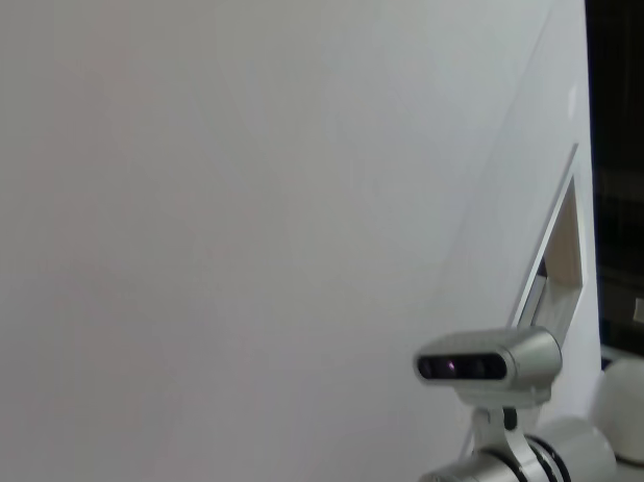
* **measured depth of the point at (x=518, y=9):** 974 mm
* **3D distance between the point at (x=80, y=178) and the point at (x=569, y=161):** 1173 mm
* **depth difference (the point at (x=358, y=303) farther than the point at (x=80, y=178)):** 366 mm
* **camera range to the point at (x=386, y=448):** 989 mm
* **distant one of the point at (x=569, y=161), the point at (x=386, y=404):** the point at (x=569, y=161)
